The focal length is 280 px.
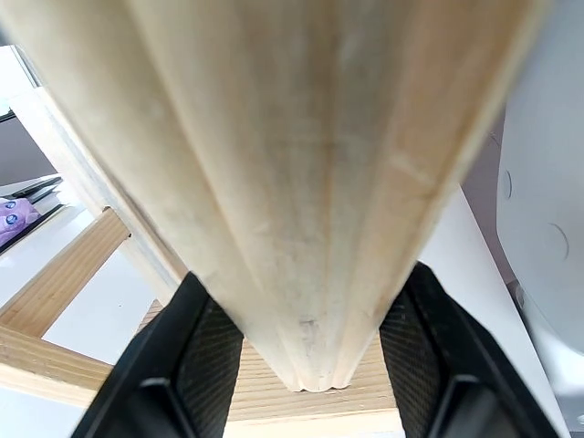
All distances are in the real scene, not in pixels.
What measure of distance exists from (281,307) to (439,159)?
0.146ft

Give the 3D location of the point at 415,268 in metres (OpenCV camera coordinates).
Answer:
(0.029, 0.008, 0.070)

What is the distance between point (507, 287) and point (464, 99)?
26.8 centimetres

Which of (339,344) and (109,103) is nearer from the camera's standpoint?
(109,103)

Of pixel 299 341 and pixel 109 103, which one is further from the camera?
pixel 299 341

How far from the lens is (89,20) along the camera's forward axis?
0.112 feet

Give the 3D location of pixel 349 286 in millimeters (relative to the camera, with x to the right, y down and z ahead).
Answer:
(11, 11, 61)

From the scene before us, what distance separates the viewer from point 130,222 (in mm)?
209

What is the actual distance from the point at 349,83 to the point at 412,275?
0.158 feet

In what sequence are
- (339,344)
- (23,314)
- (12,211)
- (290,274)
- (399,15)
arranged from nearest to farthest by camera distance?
(399,15)
(290,274)
(339,344)
(23,314)
(12,211)

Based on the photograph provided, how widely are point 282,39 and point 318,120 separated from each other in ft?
0.035

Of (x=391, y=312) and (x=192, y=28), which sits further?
(x=391, y=312)

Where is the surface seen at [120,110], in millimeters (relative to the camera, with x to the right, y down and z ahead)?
(-26, -18, 40)

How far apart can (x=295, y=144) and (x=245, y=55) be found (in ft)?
0.042

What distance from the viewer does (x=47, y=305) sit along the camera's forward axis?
16.6 centimetres

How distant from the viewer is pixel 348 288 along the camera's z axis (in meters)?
0.061

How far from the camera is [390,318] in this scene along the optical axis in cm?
7.3

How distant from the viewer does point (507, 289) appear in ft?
0.800

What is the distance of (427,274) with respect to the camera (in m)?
0.068

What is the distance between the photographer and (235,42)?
34 millimetres

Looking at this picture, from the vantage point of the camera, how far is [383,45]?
0.035 m

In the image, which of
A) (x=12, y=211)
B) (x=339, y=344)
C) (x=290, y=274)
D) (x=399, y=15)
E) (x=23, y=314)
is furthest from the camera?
(x=12, y=211)

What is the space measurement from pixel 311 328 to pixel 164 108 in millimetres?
57
